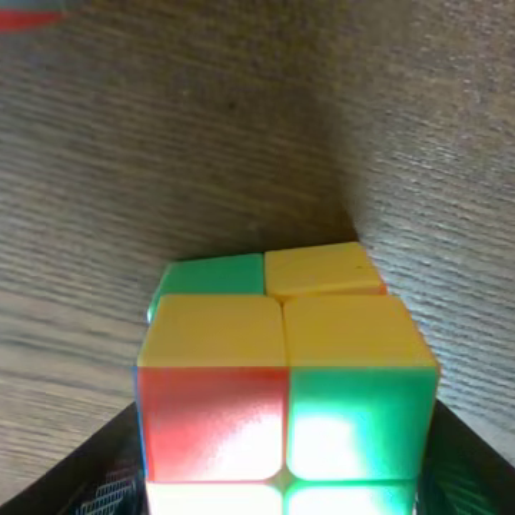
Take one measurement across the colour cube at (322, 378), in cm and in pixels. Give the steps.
Physical size ~ 4.7 cm
Opposite edges: (136, 378), (438, 378)
Apparent size = 438 - 136 = 302 px
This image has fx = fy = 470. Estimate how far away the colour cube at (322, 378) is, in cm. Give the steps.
Distance = focal length * physical size / apparent size = 470 * 4.7 / 302 = 7.3 cm
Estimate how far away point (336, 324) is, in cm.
8.2
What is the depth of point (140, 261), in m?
0.123
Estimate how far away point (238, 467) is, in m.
0.077
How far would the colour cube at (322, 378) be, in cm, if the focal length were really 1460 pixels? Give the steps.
Distance = focal length * physical size / apparent size = 1460 * 4.7 / 302 = 22.7 cm
